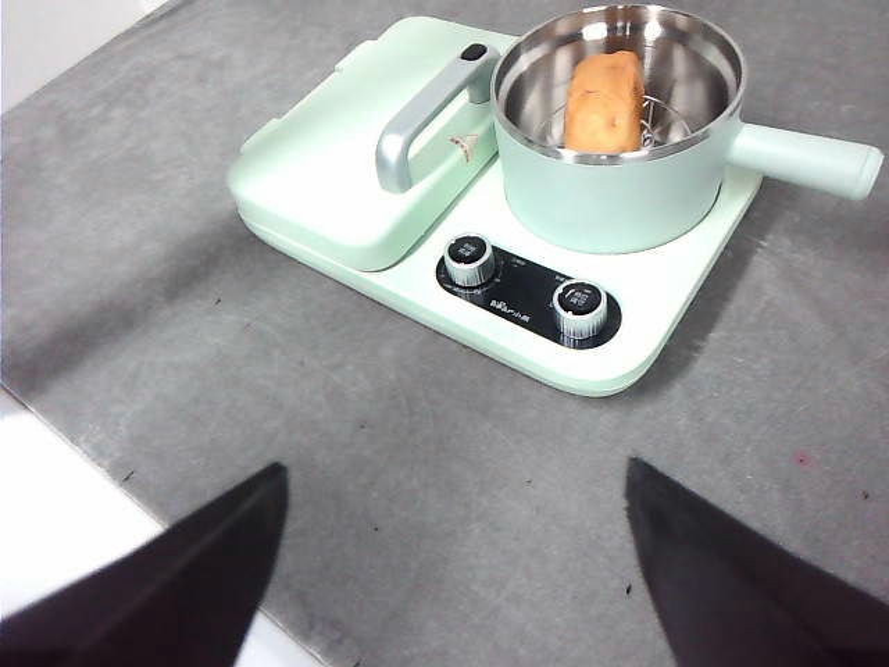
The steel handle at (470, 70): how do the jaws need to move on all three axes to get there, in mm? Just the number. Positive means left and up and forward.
-10, 84, 381
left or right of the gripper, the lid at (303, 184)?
left
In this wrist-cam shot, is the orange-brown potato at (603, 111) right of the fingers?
yes
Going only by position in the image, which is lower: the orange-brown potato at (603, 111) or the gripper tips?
the gripper tips
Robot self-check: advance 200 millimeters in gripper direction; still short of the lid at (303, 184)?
yes
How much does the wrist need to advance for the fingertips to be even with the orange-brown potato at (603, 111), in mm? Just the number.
305
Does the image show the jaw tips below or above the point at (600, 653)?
above
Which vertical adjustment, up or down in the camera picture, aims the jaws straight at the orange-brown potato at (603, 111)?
up
